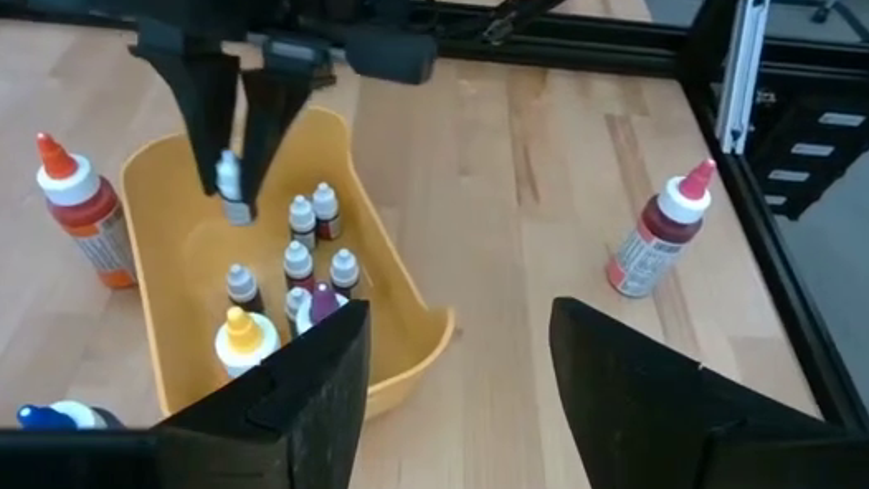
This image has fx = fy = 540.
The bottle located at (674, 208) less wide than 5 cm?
yes
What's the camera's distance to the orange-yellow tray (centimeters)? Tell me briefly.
I'd say 37.4 cm.
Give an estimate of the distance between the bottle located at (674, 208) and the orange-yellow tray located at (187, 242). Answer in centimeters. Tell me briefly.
Roughly 32.1 cm.
